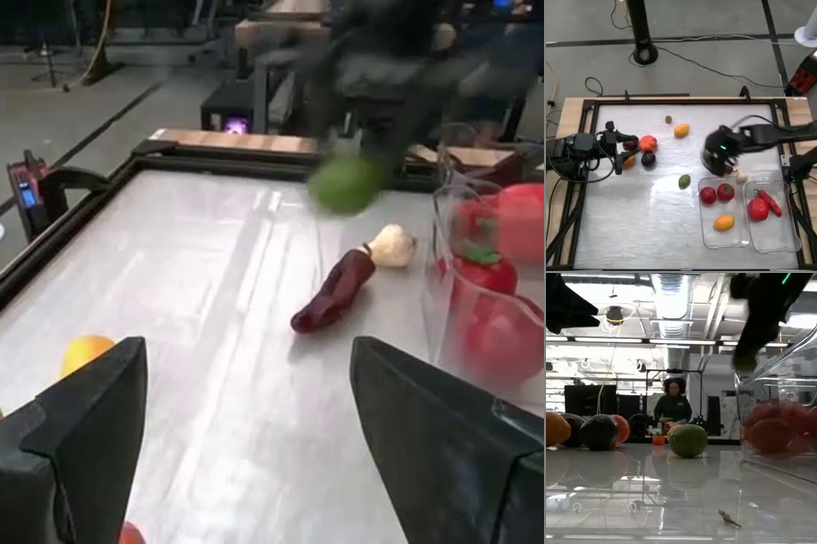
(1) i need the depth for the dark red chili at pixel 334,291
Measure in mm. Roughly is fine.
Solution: ~453mm.
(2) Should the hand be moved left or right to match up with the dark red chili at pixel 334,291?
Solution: Right.
